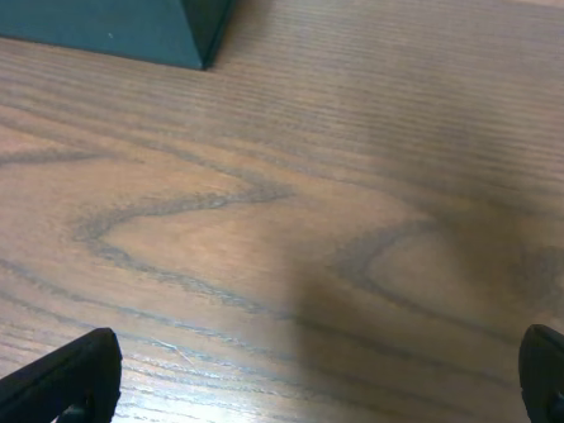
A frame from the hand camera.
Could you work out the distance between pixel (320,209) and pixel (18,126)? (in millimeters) 187
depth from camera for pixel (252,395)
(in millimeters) 190
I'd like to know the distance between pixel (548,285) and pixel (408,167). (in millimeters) 94
